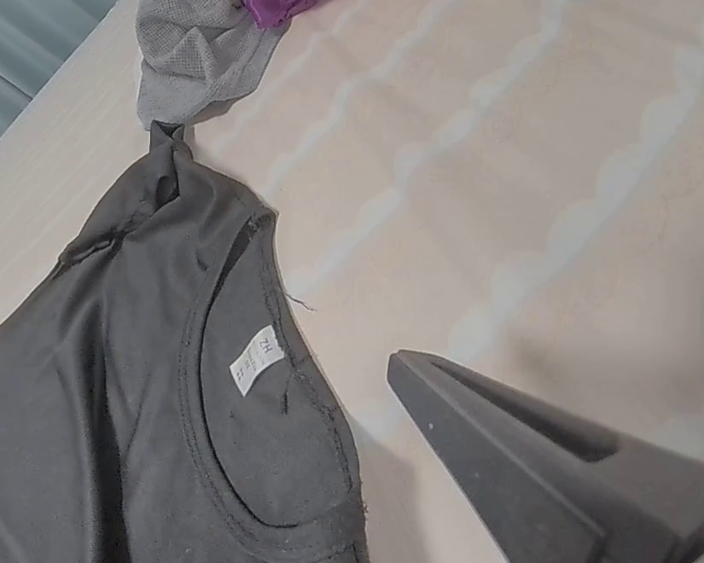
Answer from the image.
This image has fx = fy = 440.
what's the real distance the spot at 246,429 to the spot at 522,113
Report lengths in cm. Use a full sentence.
The real-world distance between the spot at 246,429 and the spot at 522,113 is approximately 18.9 cm.

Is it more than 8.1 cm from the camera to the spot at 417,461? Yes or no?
Yes

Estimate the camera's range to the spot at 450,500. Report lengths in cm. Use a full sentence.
Seen from the camera, the spot at 450,500 lies at a depth of 16.0 cm.

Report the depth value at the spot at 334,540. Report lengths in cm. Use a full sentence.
Along the camera's viewing axis, the spot at 334,540 is 16.5 cm out.

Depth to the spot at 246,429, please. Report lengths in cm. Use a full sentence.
The scene depth at the spot at 246,429 is 20.8 cm.

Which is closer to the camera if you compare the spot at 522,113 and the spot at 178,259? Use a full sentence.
Of the spot at 522,113 and the spot at 178,259, nearest the camera position is the spot at 522,113.

